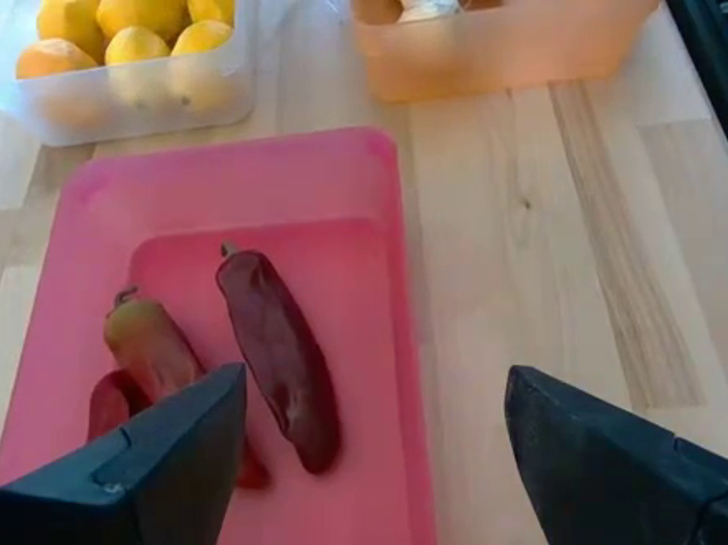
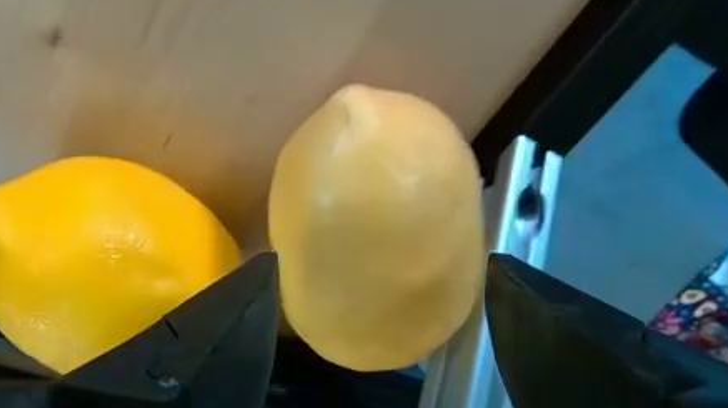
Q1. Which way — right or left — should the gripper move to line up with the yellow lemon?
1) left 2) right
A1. 1

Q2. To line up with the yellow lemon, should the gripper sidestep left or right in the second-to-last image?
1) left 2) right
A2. 1

